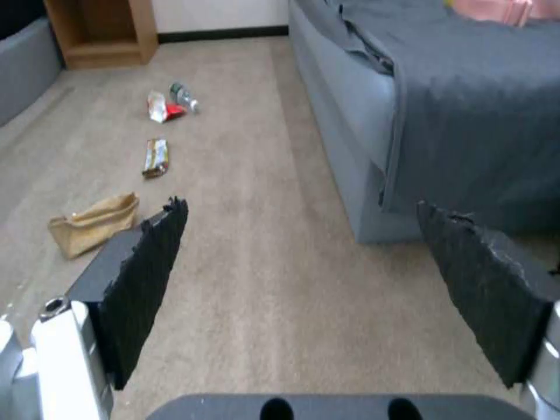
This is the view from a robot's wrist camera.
From the look of it, the point at [222, 339] is 518 mm from the camera.
The z-distance from the camera to the point at [403, 290] is 577 mm.
The Euclidean distance from the point at [142, 44] to the point at [399, 70] measures 1472 mm.
Comparing the point at [69, 345] and the point at [361, 252], the more distant object is the point at [361, 252].
The camera sees the point at [294, 169] at a depth of 865 mm.
Depth comparison of the point at [399, 70] and the point at [142, 44]: the farther is the point at [142, 44].
